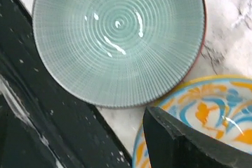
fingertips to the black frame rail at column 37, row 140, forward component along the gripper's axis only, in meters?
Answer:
About 0.052 m along the axis.
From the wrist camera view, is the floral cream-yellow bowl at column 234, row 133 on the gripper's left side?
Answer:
no
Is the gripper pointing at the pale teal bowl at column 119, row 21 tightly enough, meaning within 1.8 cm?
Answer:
no
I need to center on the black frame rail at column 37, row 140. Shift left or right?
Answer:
Left, I think.
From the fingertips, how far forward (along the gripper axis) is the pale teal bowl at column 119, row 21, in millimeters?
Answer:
Around 93 mm forward.
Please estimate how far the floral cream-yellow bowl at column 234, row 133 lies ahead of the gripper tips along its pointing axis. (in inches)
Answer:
0.8 in from the fingertips.
